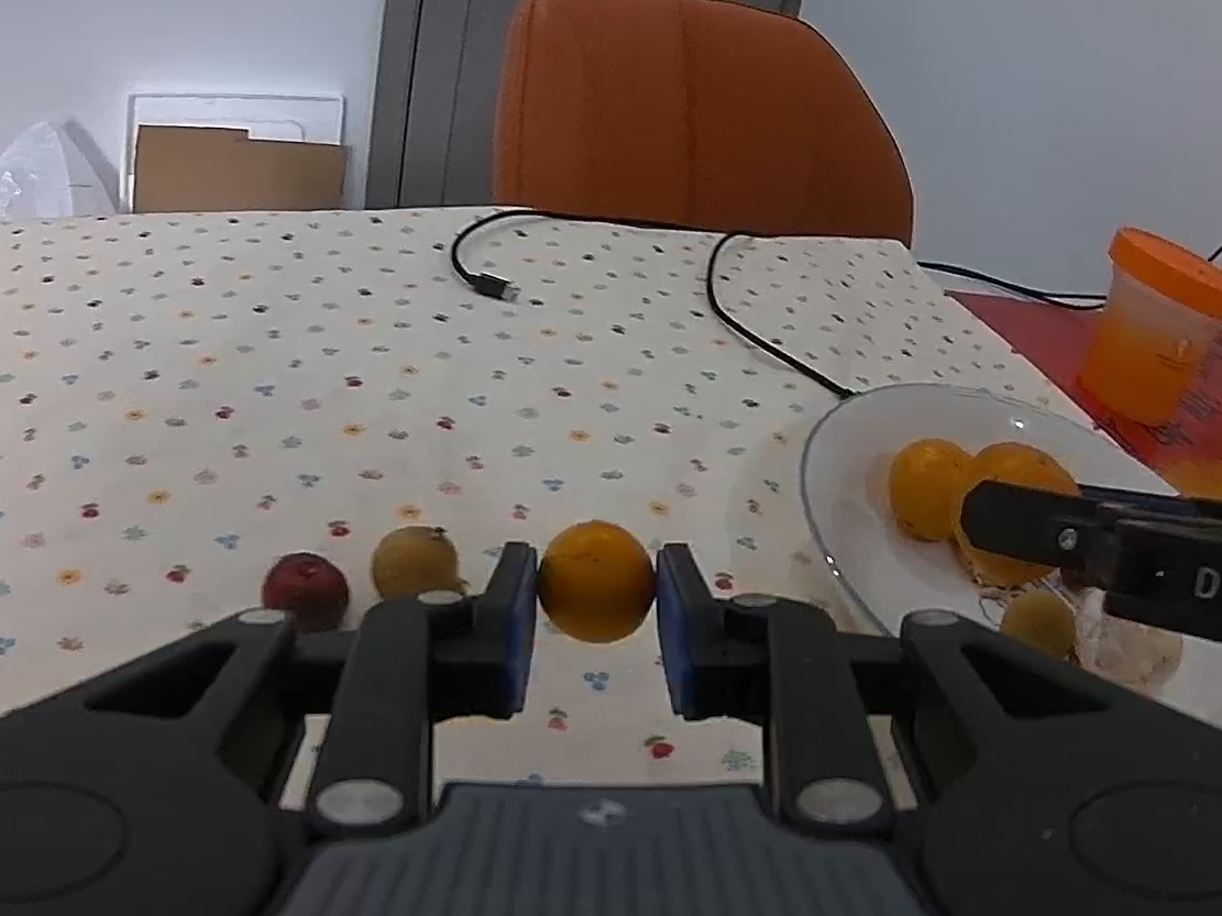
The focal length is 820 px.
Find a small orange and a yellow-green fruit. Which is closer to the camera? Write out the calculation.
Small orange: at (594, 580), depth ≈ 13.8 cm
Yellow-green fruit: at (410, 560), depth ≈ 22.7 cm
Depths: 13.8 < 22.7
Closer to the camera: small orange
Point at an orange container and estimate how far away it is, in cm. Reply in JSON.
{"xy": [1168, 307], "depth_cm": 41.9}
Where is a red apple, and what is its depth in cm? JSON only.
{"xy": [307, 585], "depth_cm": 21.2}
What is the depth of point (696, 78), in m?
0.713
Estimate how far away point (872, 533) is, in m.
0.287
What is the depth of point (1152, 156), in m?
0.873
